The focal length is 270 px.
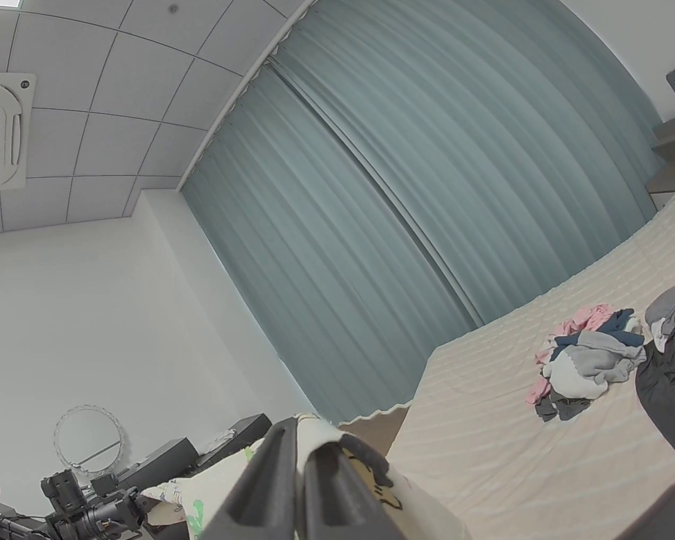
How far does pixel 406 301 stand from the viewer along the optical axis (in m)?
1.870

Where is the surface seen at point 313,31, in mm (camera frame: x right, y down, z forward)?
(-110, -1821, 1707)

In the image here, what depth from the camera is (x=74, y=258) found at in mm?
1722

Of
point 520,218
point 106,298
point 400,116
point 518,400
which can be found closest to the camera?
point 518,400

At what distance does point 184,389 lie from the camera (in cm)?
191.5

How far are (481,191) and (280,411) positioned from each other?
7.239 ft

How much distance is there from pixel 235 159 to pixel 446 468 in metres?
2.526

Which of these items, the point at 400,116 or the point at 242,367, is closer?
the point at 400,116

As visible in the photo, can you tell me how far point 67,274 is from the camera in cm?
161.3

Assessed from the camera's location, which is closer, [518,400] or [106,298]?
[518,400]

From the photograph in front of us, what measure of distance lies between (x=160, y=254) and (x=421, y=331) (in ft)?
7.703

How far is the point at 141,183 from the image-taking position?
7.134ft

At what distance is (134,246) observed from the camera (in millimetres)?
2247

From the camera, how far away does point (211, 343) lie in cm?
212.0

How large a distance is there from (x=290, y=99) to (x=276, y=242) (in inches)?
45.31

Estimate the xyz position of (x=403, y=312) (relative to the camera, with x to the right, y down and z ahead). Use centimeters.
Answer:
(46.3, 28.8, 189.0)

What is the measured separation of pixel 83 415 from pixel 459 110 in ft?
10.300

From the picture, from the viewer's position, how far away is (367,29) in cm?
155.7

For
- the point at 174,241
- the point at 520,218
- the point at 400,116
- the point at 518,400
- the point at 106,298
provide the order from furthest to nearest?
the point at 174,241, the point at 106,298, the point at 400,116, the point at 520,218, the point at 518,400

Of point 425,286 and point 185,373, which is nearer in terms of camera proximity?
point 425,286

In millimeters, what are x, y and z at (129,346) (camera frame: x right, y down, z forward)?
(-1649, 618, 1755)

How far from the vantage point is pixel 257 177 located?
2.174 m

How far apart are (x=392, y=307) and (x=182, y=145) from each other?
2.313 meters
